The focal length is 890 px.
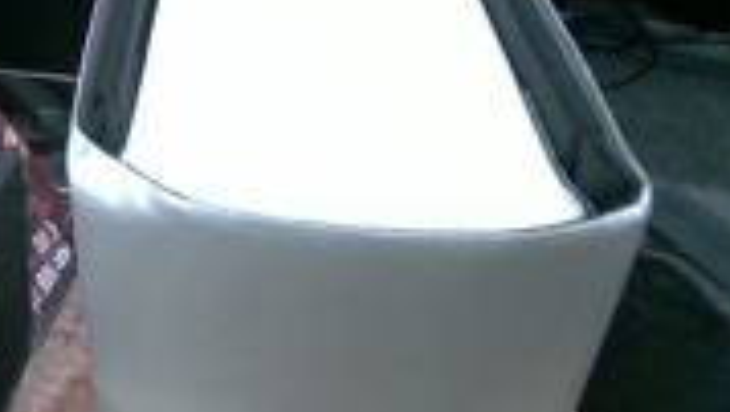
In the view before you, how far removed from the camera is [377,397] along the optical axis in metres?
0.07

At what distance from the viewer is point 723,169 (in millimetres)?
1593

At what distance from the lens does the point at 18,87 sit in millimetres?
243

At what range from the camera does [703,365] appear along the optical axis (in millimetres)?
79

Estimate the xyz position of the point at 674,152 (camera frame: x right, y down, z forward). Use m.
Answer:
(0.517, -0.092, 1.622)

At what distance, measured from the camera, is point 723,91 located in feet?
5.87

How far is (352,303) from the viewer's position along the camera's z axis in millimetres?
64

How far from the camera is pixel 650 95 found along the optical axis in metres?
1.77

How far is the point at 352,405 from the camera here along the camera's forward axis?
0.07 m

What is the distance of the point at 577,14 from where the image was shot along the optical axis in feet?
6.51
